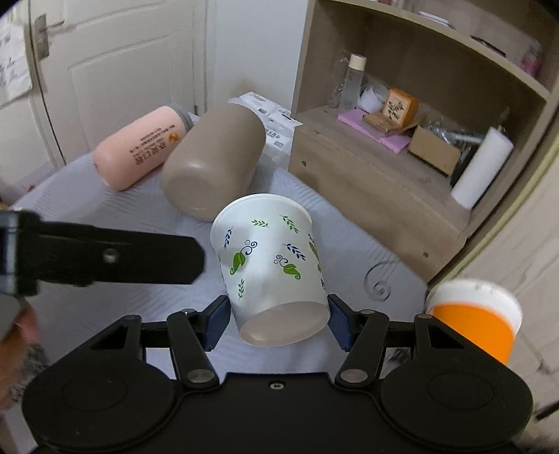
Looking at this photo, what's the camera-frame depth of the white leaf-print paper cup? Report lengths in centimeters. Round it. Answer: approx. 14 centimeters
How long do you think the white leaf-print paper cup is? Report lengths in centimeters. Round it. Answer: approx. 9 centimeters
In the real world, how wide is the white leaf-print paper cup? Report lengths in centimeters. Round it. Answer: approx. 5 centimeters
